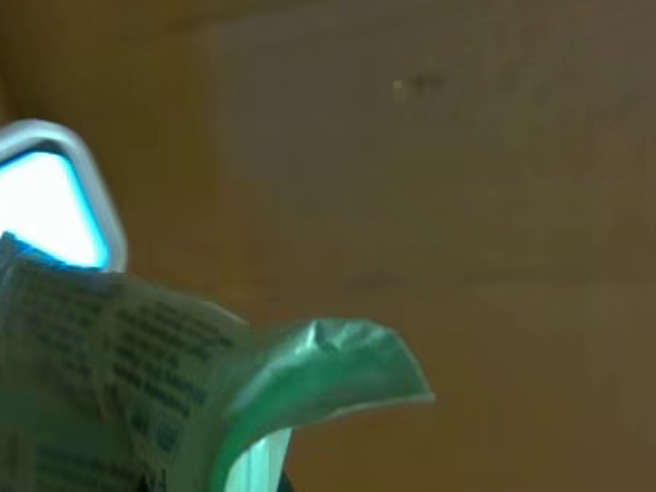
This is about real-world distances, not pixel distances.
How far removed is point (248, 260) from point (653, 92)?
8.21 inches

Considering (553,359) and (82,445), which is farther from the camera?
(553,359)

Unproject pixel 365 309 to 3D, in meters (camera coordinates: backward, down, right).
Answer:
(-0.357, 0.036, 0.019)

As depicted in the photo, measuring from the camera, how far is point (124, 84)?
337mm

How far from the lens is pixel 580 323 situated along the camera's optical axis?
0.323 m

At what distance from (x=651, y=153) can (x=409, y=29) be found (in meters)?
0.112

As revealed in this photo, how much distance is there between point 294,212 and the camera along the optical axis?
1.127 feet

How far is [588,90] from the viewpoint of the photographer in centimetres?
27.8

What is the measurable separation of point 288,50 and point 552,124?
0.123 m

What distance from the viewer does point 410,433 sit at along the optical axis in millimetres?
386

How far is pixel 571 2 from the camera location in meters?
0.266

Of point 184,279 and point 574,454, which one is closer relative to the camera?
point 574,454

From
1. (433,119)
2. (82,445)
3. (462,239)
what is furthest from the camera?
(462,239)

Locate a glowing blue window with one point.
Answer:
(33,206)

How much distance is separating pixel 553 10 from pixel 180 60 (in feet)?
0.571

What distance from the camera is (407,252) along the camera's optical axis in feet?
1.097

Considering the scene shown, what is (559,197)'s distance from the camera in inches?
11.82

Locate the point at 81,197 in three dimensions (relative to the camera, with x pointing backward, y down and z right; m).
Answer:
(-0.267, -0.022, -0.112)
